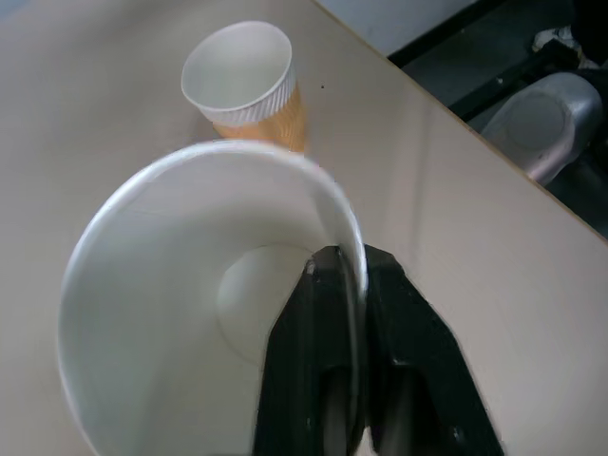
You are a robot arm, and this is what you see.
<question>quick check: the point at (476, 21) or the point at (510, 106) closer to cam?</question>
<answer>point at (510, 106)</answer>
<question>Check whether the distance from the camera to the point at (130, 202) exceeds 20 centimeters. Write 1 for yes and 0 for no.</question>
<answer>0</answer>
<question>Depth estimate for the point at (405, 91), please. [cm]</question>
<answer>28.9</answer>
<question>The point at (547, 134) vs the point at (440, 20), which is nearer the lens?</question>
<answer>point at (547, 134)</answer>
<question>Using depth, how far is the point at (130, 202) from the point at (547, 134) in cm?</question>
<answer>43.4</answer>
